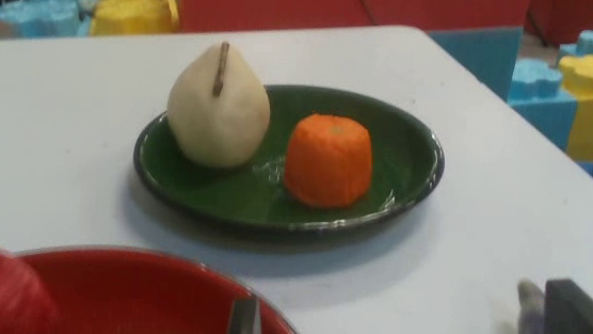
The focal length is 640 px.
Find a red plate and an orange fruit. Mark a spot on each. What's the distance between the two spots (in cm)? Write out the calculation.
Red plate: at (140, 314), depth ≈ 34.9 cm
Orange fruit: at (329, 161), depth ≈ 43.9 cm
Difference across the image ≈ 14.0 cm
Depth difference = 43.9 - 34.9 = 9.0 cm
Total distance = √(difference across the image² + depth difference²) = √(14.0² + 9.0²) = 16.6 cm
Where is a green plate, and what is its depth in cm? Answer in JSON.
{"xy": [407, 171], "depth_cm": 48.5}
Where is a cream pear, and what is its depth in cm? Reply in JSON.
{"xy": [218, 107], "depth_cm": 45.7}
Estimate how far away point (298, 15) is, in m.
1.053
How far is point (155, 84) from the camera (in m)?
0.649
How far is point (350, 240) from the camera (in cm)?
43.3
